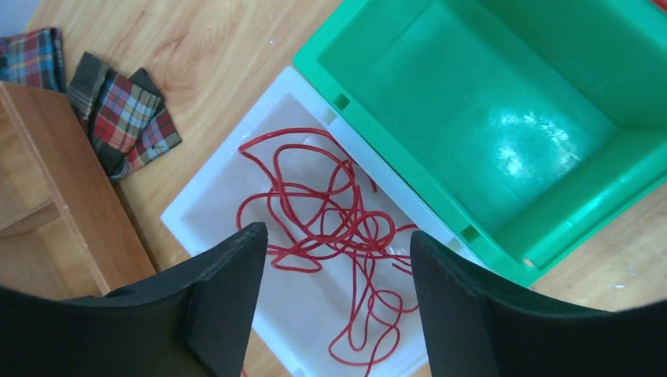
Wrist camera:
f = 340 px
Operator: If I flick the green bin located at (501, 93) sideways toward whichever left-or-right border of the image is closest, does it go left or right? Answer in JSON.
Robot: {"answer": "right"}
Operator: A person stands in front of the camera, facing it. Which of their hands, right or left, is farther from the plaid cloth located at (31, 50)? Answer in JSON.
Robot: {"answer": "left"}
